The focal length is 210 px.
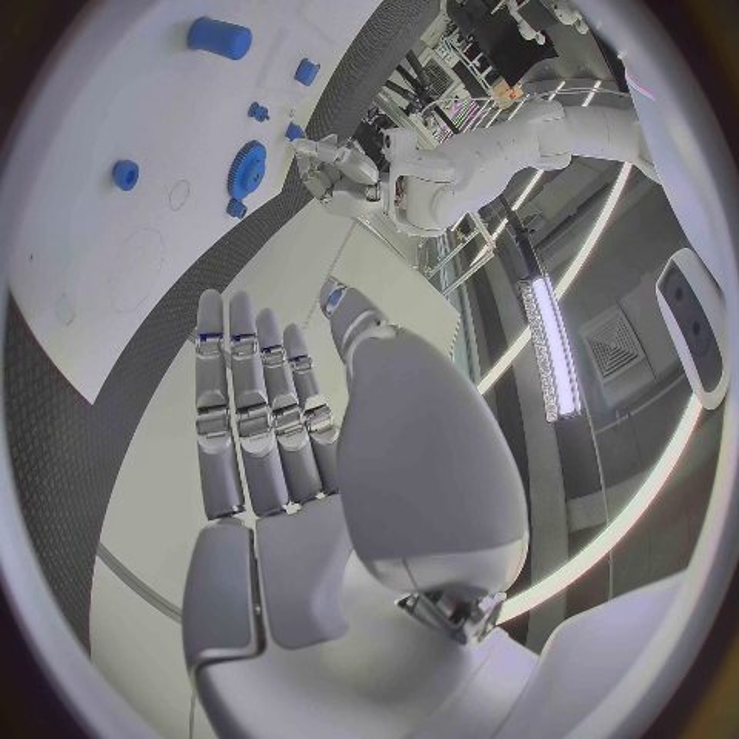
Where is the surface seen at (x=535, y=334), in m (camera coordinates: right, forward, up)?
(0.541, 0.524, 0.089)

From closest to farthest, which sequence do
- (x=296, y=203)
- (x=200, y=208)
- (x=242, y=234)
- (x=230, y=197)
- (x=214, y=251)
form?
1. (x=200, y=208)
2. (x=230, y=197)
3. (x=214, y=251)
4. (x=242, y=234)
5. (x=296, y=203)

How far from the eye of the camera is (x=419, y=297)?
131.8cm

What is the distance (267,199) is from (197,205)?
0.20m

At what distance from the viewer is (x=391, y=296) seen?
4.140 ft

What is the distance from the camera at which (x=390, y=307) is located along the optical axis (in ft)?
4.16

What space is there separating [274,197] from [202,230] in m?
0.22

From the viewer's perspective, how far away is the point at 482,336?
2.66m

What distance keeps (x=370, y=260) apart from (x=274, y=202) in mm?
899

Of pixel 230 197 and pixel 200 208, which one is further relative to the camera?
pixel 230 197

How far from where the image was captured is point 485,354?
8.280 ft

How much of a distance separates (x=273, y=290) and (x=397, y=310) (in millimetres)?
750

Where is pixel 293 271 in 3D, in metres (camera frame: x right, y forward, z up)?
(-0.382, 1.045, 0.426)

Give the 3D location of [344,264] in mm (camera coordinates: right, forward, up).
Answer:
(-116, 1162, 498)

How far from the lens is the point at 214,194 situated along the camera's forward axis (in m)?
0.16

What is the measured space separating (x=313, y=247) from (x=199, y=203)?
1033 millimetres

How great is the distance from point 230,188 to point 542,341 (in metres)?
0.79

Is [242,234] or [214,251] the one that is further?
[242,234]

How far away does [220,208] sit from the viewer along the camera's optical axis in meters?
0.19

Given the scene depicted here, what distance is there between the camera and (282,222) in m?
0.48

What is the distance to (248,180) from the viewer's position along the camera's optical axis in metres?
0.18

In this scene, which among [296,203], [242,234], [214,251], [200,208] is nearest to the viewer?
[200,208]

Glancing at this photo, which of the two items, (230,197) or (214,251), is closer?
(230,197)
